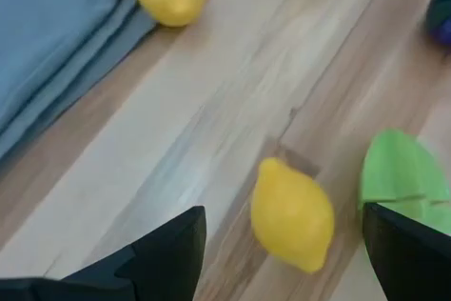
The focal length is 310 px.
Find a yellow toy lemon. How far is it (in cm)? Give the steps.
Pixel: (292, 210)
Opposite edges: (253, 194), (331, 239)
Span in the image = √((331 - 253)² + (239 - 194)²) = 90 px
Actual span ≈ 4.6 cm
Distance = focal length × actual span / span in the image = 310 × 4.6 / 90 = 15.8 cm
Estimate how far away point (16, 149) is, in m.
0.191
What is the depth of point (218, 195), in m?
0.192
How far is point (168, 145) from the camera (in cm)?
19.8
